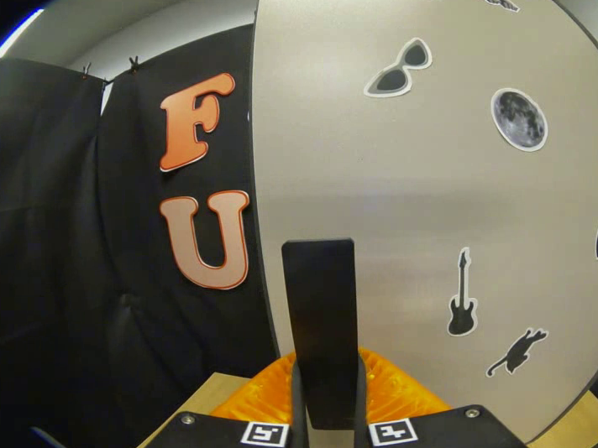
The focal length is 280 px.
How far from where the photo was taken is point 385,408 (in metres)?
0.08

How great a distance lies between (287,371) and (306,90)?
214 millimetres

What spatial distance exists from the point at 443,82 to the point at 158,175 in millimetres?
675

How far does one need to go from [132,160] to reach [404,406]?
2.705 feet

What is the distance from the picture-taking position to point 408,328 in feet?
0.52

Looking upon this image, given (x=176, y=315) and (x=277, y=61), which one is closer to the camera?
(x=277, y=61)

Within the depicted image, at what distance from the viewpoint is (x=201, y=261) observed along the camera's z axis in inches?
24.59

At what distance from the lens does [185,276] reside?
642 mm

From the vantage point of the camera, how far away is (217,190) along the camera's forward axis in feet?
2.00

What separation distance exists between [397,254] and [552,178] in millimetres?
134

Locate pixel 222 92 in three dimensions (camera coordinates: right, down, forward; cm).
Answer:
(-20.0, -37.5, 59.1)

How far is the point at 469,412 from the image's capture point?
0.178ft

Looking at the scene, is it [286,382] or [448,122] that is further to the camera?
[448,122]

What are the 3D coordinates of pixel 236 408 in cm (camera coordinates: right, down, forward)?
(-2.7, 8.0, 7.9)

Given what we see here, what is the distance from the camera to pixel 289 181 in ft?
0.62

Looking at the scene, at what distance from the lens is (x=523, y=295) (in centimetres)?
13.3

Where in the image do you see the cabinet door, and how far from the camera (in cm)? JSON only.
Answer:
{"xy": [441, 189], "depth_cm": 15.5}

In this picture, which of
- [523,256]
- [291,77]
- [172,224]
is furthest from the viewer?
[172,224]

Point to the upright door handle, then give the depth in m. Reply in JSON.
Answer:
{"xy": [320, 324], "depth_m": 0.115}
